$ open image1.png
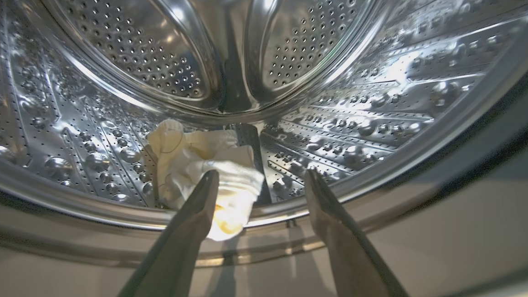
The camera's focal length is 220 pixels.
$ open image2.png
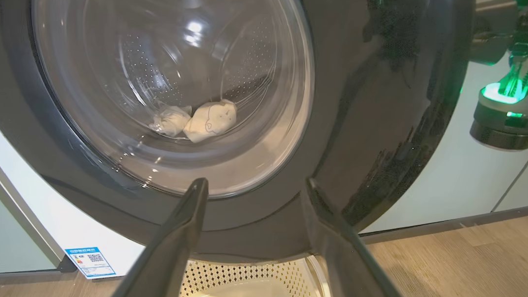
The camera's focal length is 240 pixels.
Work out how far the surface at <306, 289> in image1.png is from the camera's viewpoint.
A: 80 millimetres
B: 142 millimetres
B
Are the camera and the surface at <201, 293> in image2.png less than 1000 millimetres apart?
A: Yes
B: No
A
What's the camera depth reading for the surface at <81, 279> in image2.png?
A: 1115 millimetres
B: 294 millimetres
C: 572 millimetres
C
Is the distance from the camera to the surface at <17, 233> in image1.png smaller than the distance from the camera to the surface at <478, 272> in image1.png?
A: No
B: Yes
A
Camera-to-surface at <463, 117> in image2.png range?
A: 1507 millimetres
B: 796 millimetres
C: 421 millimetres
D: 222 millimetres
C
